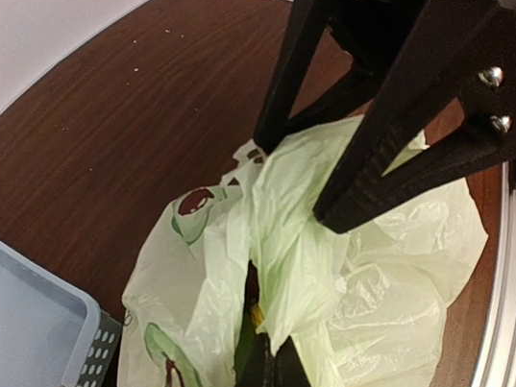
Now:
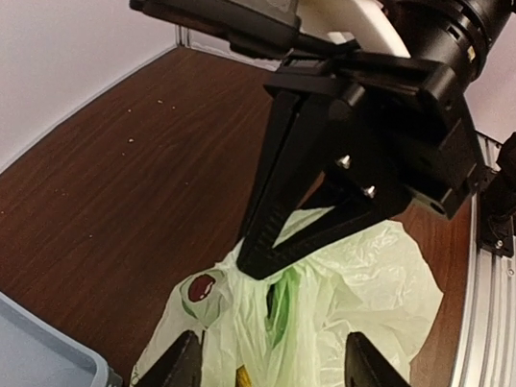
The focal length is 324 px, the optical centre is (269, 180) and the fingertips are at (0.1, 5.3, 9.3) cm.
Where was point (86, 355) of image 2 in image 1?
[77, 298]
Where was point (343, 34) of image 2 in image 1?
out of view
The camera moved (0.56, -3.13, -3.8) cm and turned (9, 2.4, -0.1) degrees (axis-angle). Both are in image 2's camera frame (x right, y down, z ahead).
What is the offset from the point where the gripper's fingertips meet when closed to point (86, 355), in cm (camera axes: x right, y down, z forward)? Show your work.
Same point in image 1: (77, 298)
Lens distortion: too large to triangulate
Estimated depth ≈ 20.2 cm
Right of the camera ≈ -14.5 cm
Down from the camera ≈ 13.8 cm
From the fingertips = (right, down, depth) − fingertips = (-14.5, 13.8, 20.2) − (0.1, 5.3, 9.3) = (-14.6, 8.5, 10.9) cm
Would the fingertips close on that exact spot? no
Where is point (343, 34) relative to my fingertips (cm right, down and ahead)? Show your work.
Same point in image 1: out of view, so can't triangulate
Estimated depth ≈ 11.8 cm
Right of the camera ≈ 2.9 cm
Down from the camera ≈ -5.9 cm
From the fingertips = (right, down, depth) − fingertips = (2.9, -5.9, 11.8) − (0.1, 5.3, 9.3) = (2.8, -11.2, 2.5) cm
Would the fingertips close on that exact spot? no
